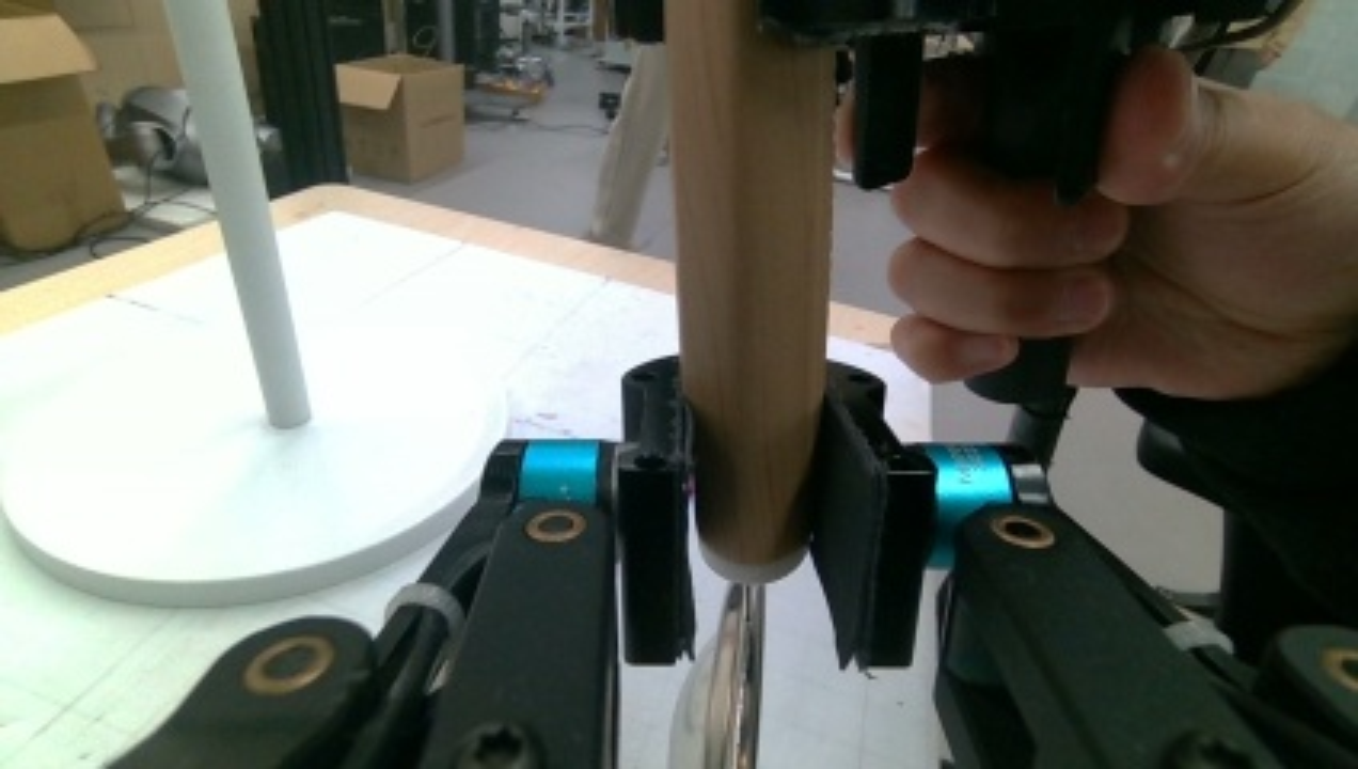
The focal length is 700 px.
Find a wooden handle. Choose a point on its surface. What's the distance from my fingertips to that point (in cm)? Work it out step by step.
Where the fingertips would meet: at (742, 422), depth ≈ 11.2 cm
Wooden handle: at (760, 450), depth ≈ 8.9 cm
Ahead = object depth − fingertip depth = 8.9 − 11.2 = -2.3 cm
Right of the fingertips ≈ 0.0 cm
Down from the fingertips ≈ 0.2 cm
Total distance = √(ahead² + right² + down²) = √((-2.3)² + 0.0² + 0.2²) = 2.3 cm
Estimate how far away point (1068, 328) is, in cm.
14.8
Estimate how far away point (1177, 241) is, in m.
0.147
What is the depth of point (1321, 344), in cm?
15.2
